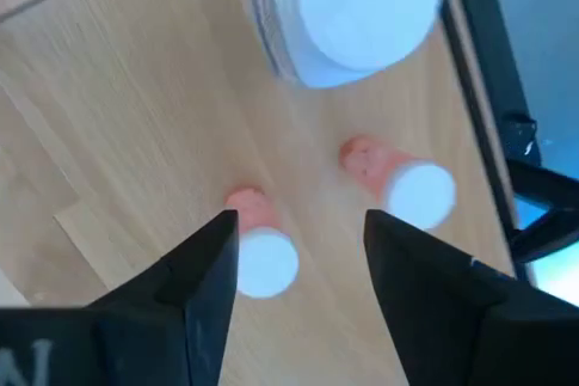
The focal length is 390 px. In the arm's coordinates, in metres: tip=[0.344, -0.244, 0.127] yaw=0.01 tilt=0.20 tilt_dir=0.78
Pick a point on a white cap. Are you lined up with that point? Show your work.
White cap: at (268, 259)
Where the gripper would land: (256, 168)
Offset right in the picture ≈ -0.004 m
Offset up in the picture ≈ -0.020 m
Picture right, in the arm's axes = (cos(yaw), sin(yaw)) = (cos(0.01), sin(0.01)) = (1.000, 0.010)
Picture up, in the arm's axes = (-sin(yaw), cos(yaw)) = (-0.010, 1.000)
Move = offset right × picture right + offset up × picture up = -0.004 × (1.000, 0.010) + (-0.020) × (-0.010, 1.000) = (-0.004, -0.020) m
Goal = tip + move = (0.344, -0.244) + (-0.004, -0.020) = (0.340, -0.264) m
Length of the move = √((-0.004)² + (-0.020)²) = 0.02040 m
Lined up (within 0.02 m)? 0.02040 ≥ 0.02, so no
